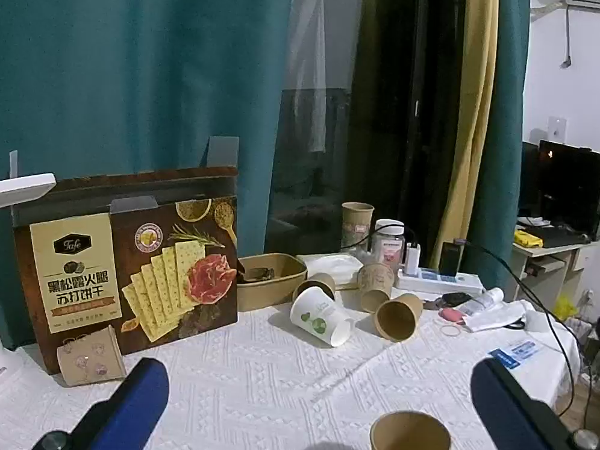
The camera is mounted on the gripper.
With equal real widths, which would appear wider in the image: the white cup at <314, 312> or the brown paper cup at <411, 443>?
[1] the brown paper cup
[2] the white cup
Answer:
[1] the brown paper cup
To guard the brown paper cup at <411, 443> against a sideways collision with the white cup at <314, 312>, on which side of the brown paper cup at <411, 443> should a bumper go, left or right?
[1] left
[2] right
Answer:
[1] left
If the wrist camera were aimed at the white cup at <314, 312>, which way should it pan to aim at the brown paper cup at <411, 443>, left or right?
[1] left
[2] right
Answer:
[2] right
